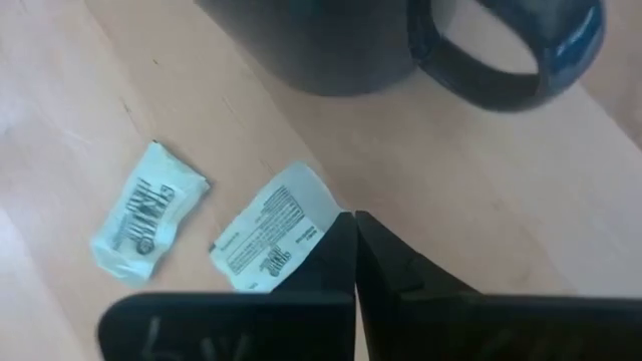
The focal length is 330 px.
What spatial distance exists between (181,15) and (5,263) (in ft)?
0.499

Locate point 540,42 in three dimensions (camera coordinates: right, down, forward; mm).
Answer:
(42, -26, 61)

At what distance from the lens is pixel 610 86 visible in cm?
11.4

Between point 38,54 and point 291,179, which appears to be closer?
point 291,179

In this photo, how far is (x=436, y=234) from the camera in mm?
122

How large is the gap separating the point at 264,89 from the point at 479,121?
0.088 meters

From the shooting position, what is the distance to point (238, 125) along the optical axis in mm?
141

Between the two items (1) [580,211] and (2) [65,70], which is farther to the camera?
(2) [65,70]

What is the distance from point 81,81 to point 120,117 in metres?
0.031

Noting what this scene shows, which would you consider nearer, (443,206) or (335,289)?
(335,289)

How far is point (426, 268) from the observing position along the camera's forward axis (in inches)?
2.66

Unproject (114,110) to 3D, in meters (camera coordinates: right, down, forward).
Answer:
(-0.098, -0.033, 0.154)

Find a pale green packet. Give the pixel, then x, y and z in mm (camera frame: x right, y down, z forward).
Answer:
[276,233], at (-18, 22, 134)

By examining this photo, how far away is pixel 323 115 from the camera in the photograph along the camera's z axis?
13.3 centimetres

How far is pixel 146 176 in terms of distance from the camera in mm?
146

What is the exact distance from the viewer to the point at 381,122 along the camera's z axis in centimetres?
12.8

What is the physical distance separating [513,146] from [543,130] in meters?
0.012

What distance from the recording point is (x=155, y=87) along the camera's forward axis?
0.491ft
